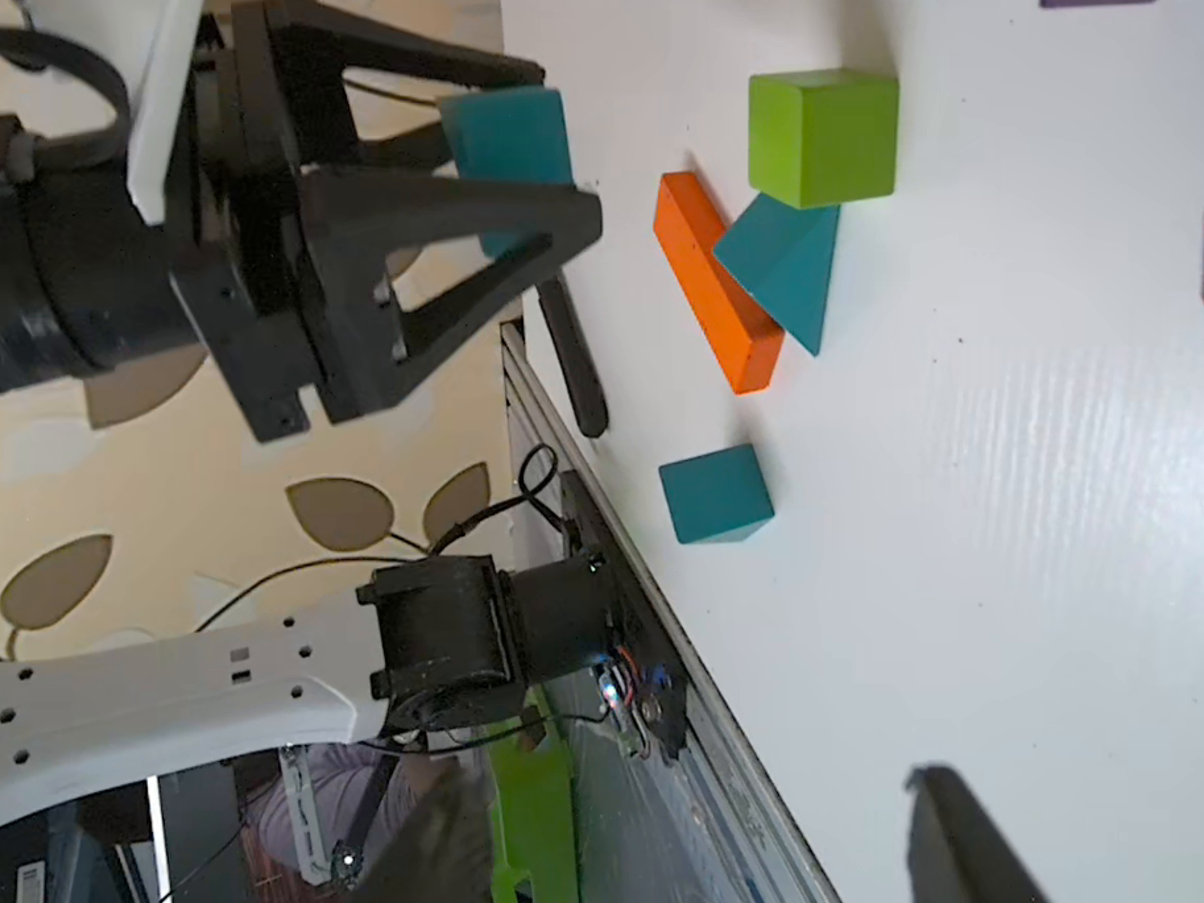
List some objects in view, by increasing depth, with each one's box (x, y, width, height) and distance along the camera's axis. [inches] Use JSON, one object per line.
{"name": "green block", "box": [749, 70, 149, 140], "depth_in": 8.8}
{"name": "blue rectangular block", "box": [438, 86, 136, 172], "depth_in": 9.6}
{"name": "orange block", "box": [655, 171, 128, 223], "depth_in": 12.1}
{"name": "blue rectangular block", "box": [659, 444, 115, 100], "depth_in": 13.1}

